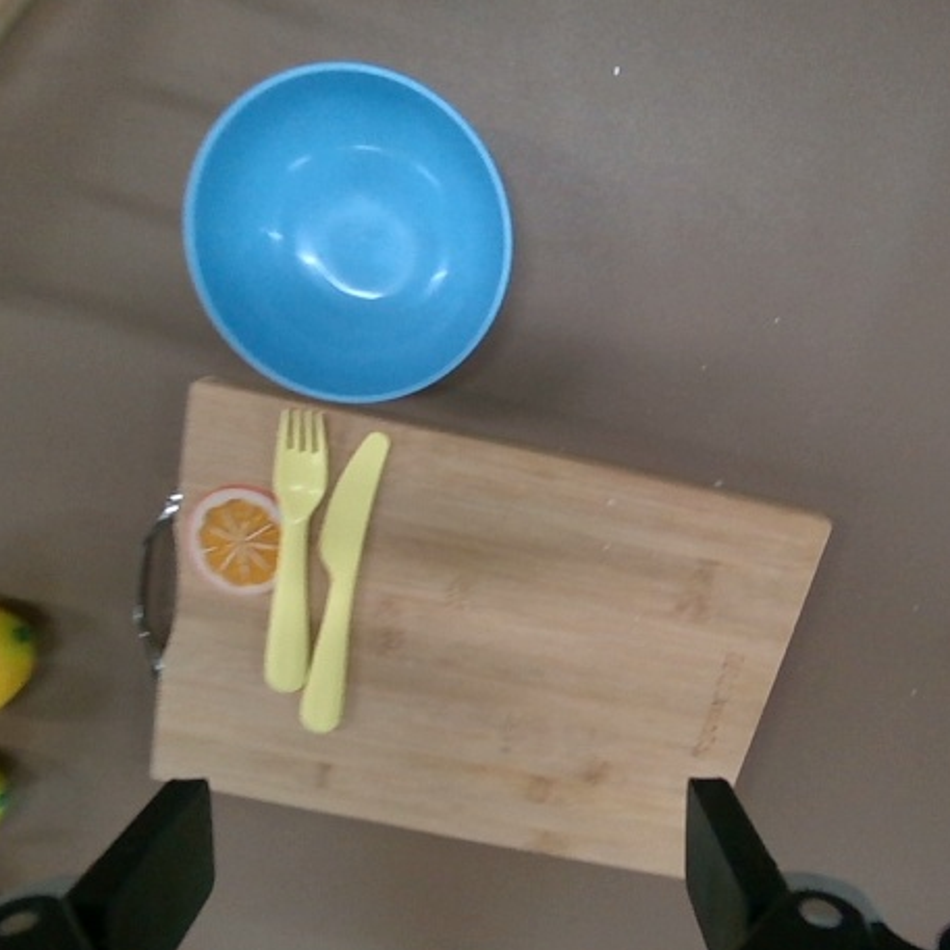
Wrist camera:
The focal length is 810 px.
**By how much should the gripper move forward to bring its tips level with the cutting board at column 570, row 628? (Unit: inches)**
10.4in.

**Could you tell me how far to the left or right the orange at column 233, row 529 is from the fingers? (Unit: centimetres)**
12.6cm left.

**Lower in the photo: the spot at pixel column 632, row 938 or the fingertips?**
The spot at pixel column 632, row 938.

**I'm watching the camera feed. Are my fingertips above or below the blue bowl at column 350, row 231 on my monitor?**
Below.

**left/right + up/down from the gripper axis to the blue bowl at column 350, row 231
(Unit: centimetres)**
5.9cm left; 16.2cm up.

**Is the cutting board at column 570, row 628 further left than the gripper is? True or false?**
False.

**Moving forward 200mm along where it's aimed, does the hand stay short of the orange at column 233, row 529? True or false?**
True.

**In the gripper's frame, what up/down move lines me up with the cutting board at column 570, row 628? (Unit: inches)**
1.3in down.

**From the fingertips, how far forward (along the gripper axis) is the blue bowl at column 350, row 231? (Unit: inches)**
8.5in.

